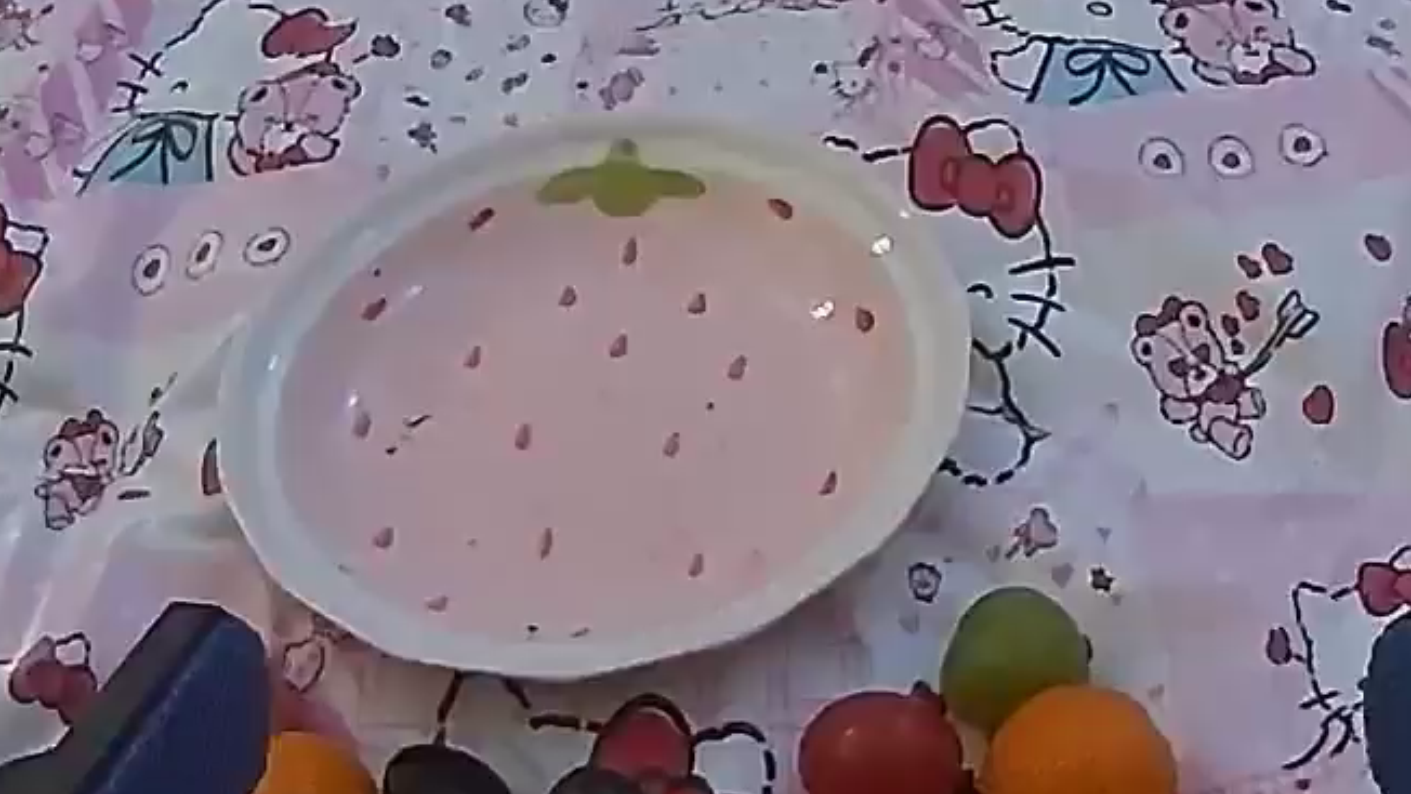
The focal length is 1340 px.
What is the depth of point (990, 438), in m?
0.336
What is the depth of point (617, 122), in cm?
41.8
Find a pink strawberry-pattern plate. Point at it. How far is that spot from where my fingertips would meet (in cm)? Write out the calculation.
Where the fingertips would meet: at (826, 603), depth ≈ 12.9 cm
Pink strawberry-pattern plate: at (587, 403), depth ≈ 36.5 cm
Forward = object depth − fingertip depth = 36.5 − 12.9 = 23.6 cm
Right of the fingertips ≈ -6.4 cm
Down from the fingertips ≈ 1.0 cm
Total distance = √(forward² + right² + down²) = √(23.6² + (-6.4)² + 1.0²) = 24.5 cm
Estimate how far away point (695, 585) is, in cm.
31.5
